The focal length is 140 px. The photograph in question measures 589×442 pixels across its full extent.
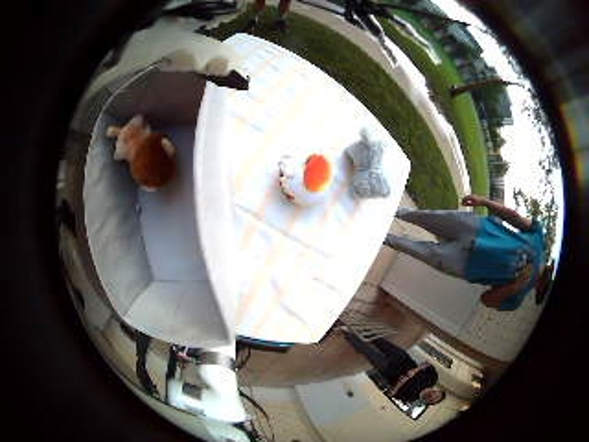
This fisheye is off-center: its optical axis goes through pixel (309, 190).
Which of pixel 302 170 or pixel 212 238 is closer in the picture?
pixel 212 238

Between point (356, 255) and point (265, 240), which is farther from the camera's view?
point (356, 255)

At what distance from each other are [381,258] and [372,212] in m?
1.398

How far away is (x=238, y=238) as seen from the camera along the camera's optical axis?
0.243 m

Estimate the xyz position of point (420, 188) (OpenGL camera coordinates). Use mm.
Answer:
(1571, 193, -1574)

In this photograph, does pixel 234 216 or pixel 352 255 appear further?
pixel 352 255

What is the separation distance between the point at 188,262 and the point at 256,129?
0.963 ft

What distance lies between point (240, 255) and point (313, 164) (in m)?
0.218

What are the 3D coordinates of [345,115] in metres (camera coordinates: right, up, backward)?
(0.095, 0.219, -0.304)

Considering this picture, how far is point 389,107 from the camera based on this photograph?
1.313 m

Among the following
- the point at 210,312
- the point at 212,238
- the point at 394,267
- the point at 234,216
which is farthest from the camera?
the point at 394,267

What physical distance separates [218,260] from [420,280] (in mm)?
1775

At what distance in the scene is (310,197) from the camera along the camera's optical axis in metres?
0.236

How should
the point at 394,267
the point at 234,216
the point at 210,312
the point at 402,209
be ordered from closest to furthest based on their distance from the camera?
the point at 210,312
the point at 234,216
the point at 402,209
the point at 394,267

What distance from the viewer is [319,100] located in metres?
0.278

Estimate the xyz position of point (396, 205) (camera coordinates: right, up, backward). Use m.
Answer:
(0.282, -0.008, -0.390)

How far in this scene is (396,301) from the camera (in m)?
1.253

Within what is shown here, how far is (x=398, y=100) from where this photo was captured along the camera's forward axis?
136.9 centimetres

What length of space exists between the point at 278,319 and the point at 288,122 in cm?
46.5

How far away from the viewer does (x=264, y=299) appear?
267 mm

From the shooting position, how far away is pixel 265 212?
26.0 centimetres

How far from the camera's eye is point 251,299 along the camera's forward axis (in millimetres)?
257

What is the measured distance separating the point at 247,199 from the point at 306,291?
0.254m
